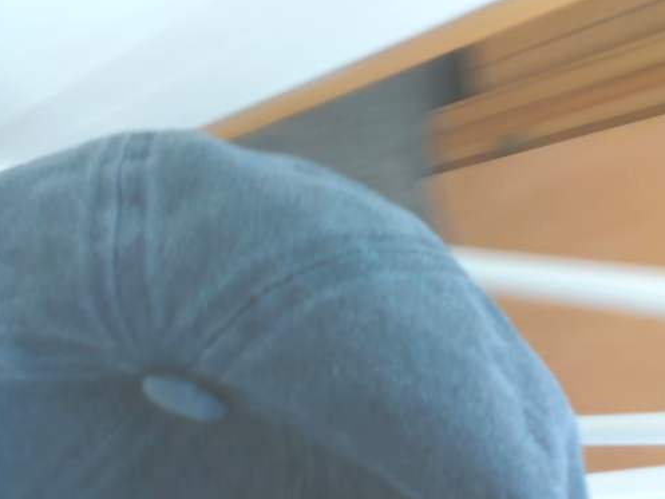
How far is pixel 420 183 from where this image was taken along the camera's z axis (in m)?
1.835

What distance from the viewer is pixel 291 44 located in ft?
2.634

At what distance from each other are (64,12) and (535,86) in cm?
127.7

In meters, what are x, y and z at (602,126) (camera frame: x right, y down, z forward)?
(0.543, -0.248, 1.628)

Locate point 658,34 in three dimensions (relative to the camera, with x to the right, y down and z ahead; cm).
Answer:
(62.6, -41.4, 155.4)

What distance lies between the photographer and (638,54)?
1581 mm

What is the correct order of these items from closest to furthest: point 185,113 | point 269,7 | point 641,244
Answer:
point 269,7 < point 185,113 < point 641,244

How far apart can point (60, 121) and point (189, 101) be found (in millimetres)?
147

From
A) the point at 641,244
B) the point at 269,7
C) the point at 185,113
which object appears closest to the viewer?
the point at 269,7

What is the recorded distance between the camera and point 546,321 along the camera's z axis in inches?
61.42

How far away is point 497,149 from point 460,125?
0.354 feet

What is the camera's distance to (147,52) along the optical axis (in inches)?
29.88

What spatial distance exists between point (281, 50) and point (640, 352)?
95.5 centimetres

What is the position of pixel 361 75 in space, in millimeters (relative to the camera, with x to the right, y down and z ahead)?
(33, -195, 902)

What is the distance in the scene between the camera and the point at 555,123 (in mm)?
1697

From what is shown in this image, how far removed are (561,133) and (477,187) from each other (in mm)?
207

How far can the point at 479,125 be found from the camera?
1.817 m

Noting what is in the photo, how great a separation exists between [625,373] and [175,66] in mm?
1032

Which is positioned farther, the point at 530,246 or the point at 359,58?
the point at 530,246

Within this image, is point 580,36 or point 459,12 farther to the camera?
point 580,36

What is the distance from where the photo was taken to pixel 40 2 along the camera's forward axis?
0.609 m

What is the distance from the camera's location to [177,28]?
0.708 metres
